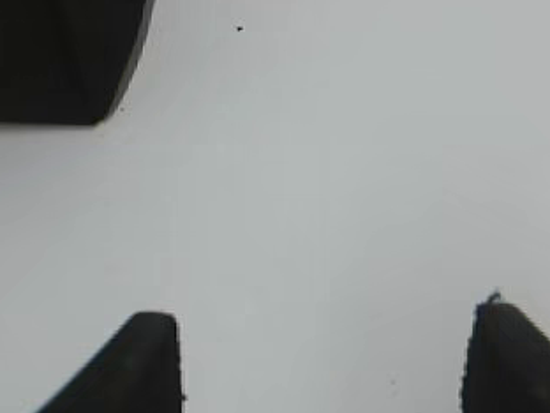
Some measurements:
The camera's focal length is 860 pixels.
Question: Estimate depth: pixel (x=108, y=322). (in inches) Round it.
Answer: 15 inches

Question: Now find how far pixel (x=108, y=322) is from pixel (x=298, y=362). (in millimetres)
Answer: 84 millimetres

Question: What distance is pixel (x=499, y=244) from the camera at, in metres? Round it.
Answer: 0.38 metres

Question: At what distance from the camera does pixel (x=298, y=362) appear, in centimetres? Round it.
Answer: 36 centimetres

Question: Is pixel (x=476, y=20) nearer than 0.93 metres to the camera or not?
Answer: yes

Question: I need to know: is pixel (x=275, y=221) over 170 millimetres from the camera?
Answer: yes

